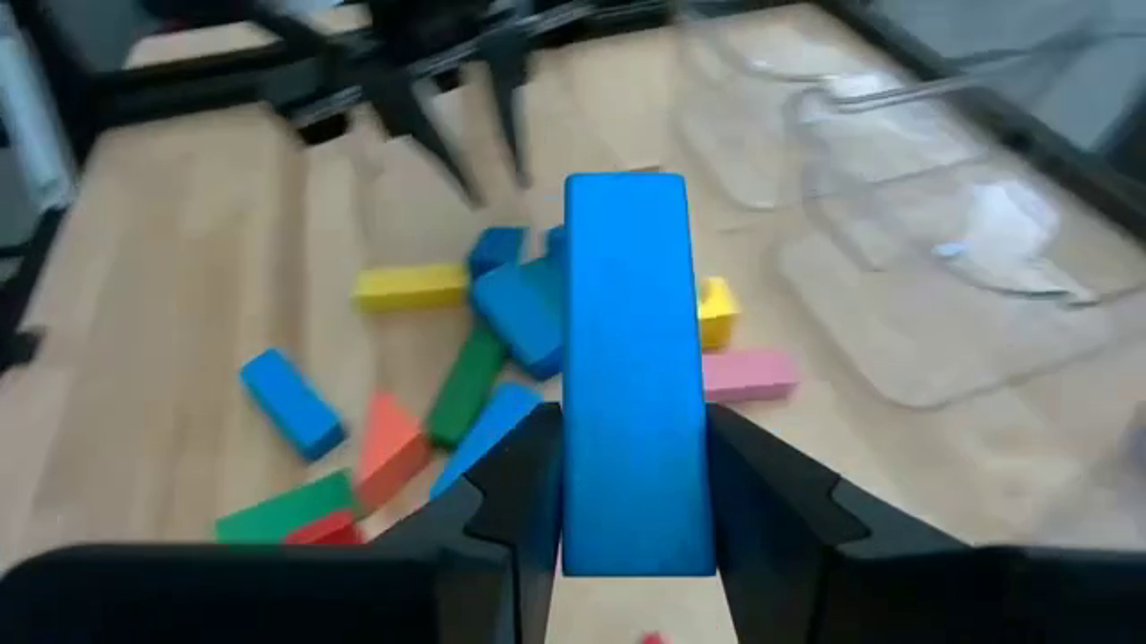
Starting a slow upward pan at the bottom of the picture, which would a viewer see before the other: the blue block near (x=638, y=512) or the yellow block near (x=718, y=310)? The blue block
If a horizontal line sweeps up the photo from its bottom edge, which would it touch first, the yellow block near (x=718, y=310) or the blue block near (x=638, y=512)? The blue block
